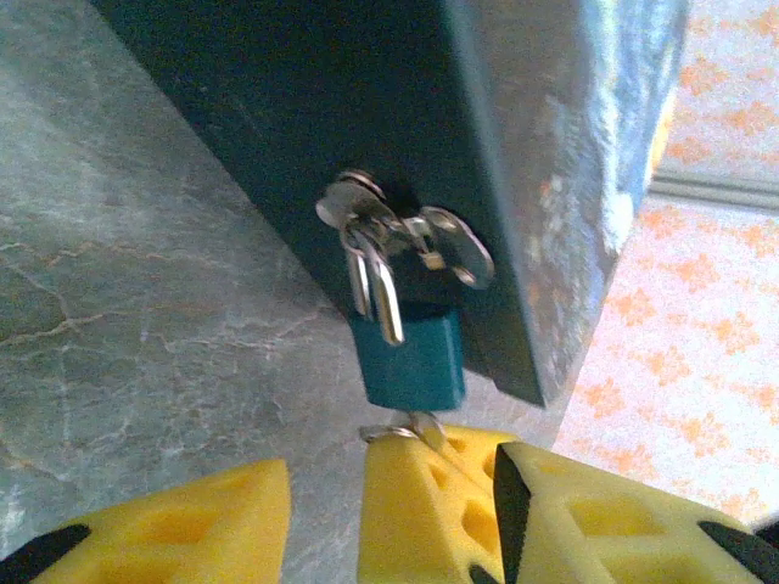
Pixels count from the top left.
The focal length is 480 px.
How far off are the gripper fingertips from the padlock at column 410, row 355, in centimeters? 2.6 centimeters.
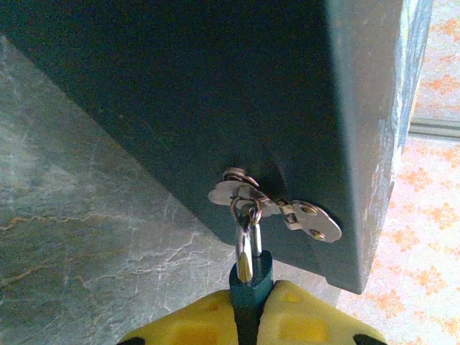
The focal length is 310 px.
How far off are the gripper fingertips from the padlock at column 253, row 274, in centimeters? 1.8 centimeters.
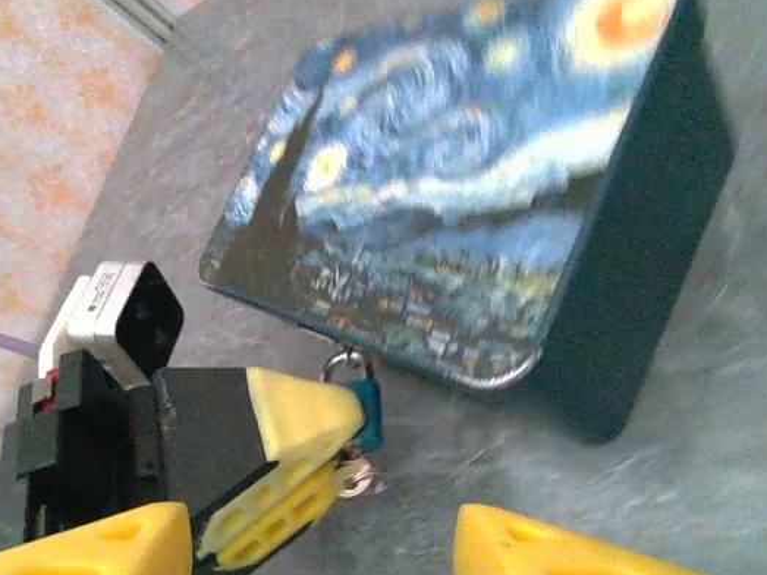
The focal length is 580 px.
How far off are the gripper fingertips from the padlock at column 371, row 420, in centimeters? 10.8 centimeters.
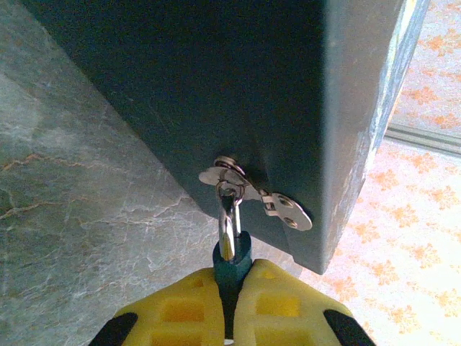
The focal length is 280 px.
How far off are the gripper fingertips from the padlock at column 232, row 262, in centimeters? 1.9 centimeters.
